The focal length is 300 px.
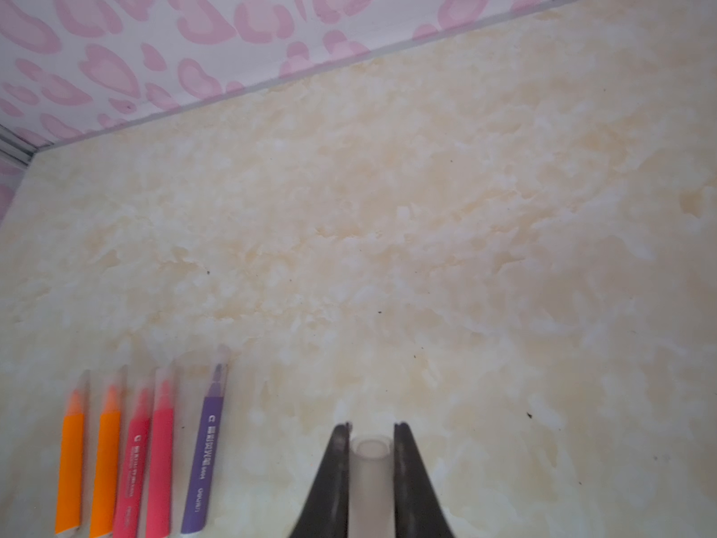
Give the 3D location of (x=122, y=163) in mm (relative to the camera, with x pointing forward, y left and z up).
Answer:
(462, 351, 147)

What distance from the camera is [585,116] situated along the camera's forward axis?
271mm

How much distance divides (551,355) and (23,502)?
0.505 m

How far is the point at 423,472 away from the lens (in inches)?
2.87

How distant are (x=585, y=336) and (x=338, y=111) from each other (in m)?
0.330

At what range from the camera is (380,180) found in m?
0.313

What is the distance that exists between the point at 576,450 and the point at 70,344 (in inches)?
20.03

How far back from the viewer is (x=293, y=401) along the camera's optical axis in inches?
10.26

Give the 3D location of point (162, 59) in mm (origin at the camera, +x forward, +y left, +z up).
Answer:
(433, 274, 275)

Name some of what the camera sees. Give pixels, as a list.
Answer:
- clear pen cap [371,480]

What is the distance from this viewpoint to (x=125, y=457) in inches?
11.50

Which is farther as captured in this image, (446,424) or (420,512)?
(446,424)

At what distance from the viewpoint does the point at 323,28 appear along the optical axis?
0.391 metres

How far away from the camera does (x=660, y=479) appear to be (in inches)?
6.95

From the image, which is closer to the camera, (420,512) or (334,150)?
(420,512)

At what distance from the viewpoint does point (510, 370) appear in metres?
0.220

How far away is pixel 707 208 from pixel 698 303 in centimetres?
7.3

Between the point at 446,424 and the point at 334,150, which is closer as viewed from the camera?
the point at 446,424
